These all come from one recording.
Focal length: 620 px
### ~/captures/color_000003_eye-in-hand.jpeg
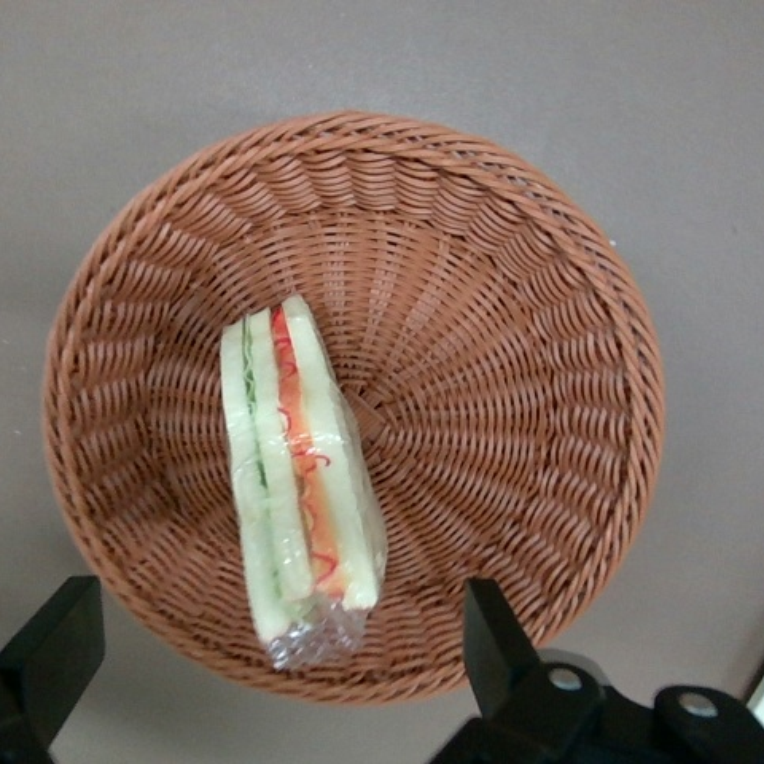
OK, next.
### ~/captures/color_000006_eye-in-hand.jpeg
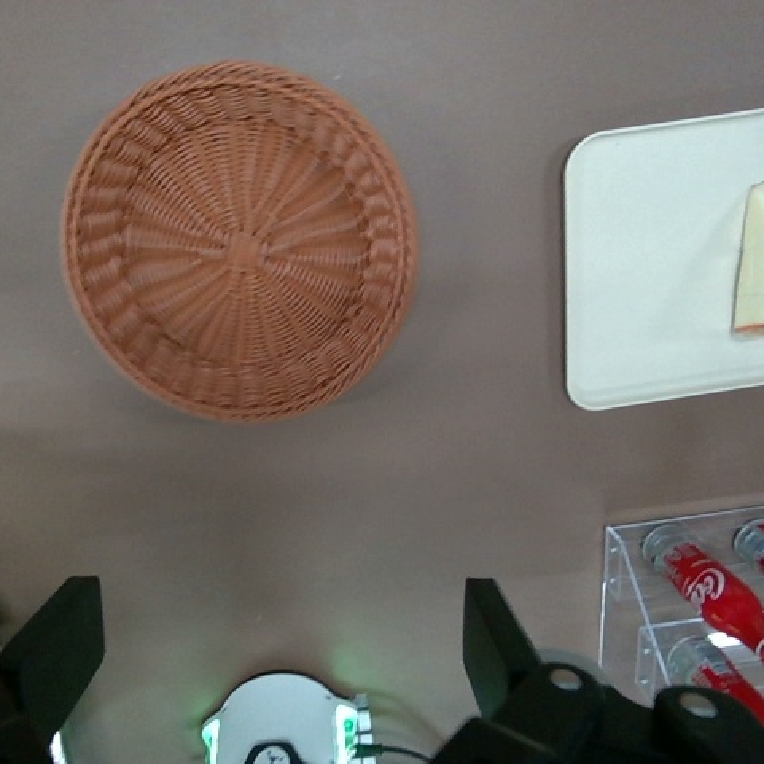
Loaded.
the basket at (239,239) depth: 54.4 centimeters
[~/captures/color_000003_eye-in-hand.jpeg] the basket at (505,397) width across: 28.6 centimeters
